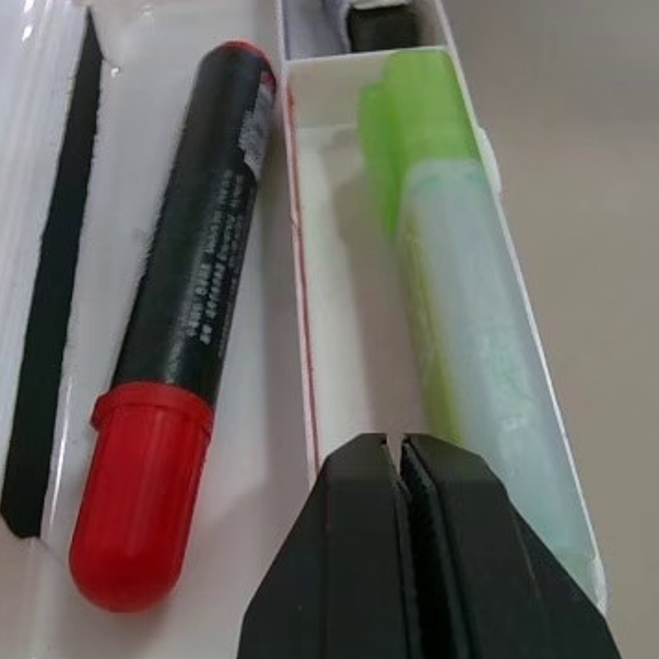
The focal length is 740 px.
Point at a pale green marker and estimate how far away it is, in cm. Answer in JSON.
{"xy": [484, 378], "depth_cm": 11.2}
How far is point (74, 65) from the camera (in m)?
0.167
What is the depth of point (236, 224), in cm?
14.1
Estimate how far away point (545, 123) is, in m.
0.174
